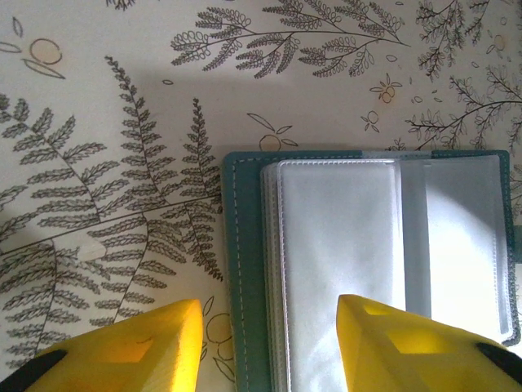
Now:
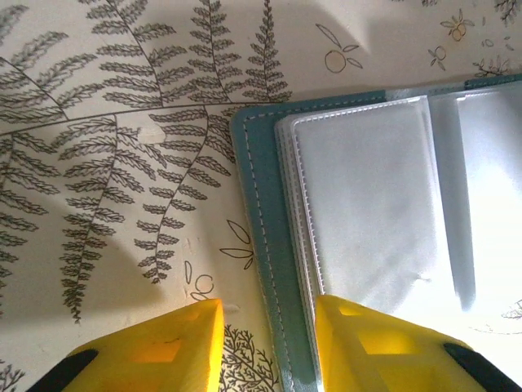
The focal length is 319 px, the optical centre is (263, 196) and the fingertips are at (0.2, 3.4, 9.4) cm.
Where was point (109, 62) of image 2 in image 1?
[41, 189]
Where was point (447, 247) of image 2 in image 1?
[404, 296]
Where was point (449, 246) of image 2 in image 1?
[407, 295]
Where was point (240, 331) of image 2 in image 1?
out of view
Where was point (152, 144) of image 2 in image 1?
[93, 260]
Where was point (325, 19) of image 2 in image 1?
[256, 107]
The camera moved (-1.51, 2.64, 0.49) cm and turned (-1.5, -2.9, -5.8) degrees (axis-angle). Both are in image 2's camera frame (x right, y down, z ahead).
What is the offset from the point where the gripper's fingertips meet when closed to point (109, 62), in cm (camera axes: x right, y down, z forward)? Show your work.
In image 1: (41, 189)
Lens distortion: small
Corrected for the turn = (41, 189) rotated by (1.5, 2.9, 5.8) degrees = (66, 160)
Parallax in y = 160 - 62 = 98 px
Pixels from centre = 160 - 196 = -36 px
Depth = (focal length * move down - pixels from centre * move ahead) / parallax = (319 * 2.64 - (-36) * 0.49) / 98 = (842.16 - (-17.64)) / 98 = 859.8 / 98 = 8.8 cm
Right of the camera = (x - centre x) * depth / focal length = (109 - 263) * 8.8 / 319 = -4.2 cm
Down from the camera = (y - centre y) * depth / focal length = (62 - 196) * 8.8 / 319 = -3.7 cm
From the fingertips = (right, down, depth) - fingertips = (-4.2, -3.7, 8.8) - (0.2, 3.4, 9.4) = (-4.4, -7.1, -0.6) cm
Between the fingers? no
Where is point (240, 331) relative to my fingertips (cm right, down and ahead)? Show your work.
In image 1: out of view, so can't triangulate
Depth ≈ 10.3 cm
Right of the camera = (x - centre x) * depth / focal length = (240 - 263) * 10.3 / 319 = -0.7 cm
Down from the camera = (y - centre y) * depth / focal length = (331 - 196) * 10.3 / 319 = 4.4 cm
From the fingertips = (right, down, depth) - fingertips = (-0.7, 4.4, 10.3) - (0.2, 3.4, 9.4) = (-0.9, 1.0, 0.9) cm
Between the fingers? maybe
